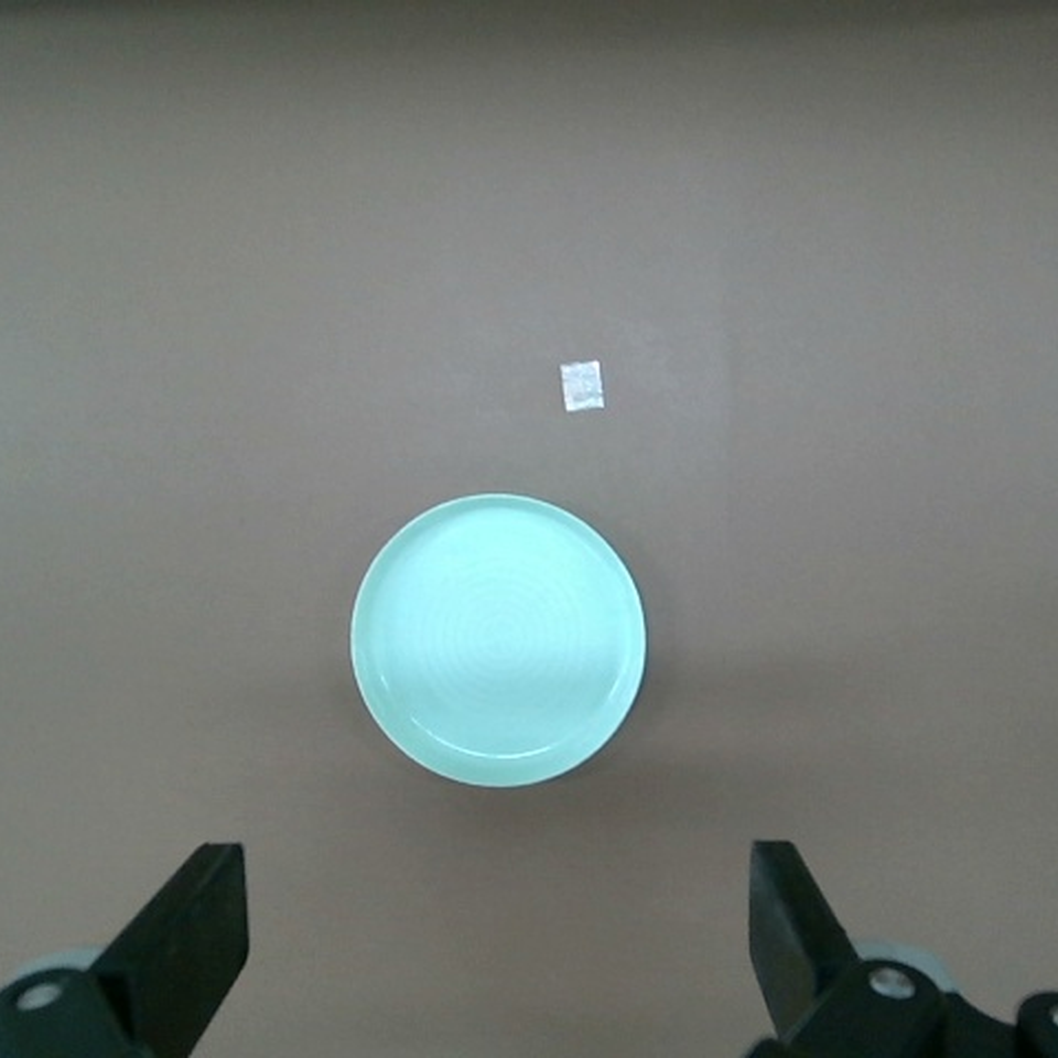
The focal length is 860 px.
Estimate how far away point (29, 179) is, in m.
0.544
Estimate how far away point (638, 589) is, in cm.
54.5
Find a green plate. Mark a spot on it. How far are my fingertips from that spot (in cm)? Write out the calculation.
Where the fingertips would meet: pixel (499, 861), depth ≈ 16.4 cm
Green plate: pixel (499, 616), depth ≈ 54.7 cm
Ahead = object depth − fingertip depth = 54.7 − 16.4 = 38.3 cm
Right of the fingertips ≈ -2.4 cm
Down from the fingertips ≈ -1.3 cm
Straight-line distance = √(ahead² + right² + down²) = √(38.3² + (-2.4)² + (-1.3)²) = 38.4 cm
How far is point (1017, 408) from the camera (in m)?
0.529
